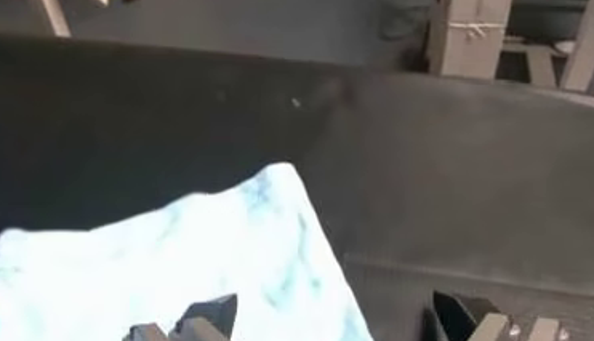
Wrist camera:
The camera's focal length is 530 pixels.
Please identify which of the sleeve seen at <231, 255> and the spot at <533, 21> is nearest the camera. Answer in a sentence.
Out of the sleeve seen at <231, 255> and the spot at <533, 21>, closest to the camera is the sleeve seen at <231, 255>.
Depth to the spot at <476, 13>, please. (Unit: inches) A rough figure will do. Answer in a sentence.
Looking through the camera, the spot at <476, 13> is about 40 inches away.
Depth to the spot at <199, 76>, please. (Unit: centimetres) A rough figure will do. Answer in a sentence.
In this image, the depth of the spot at <199, 76> is roughly 36 centimetres.
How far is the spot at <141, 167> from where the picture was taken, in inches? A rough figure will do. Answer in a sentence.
The spot at <141, 167> lies at roughly 12 inches from the camera.
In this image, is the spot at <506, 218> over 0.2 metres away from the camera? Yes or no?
yes
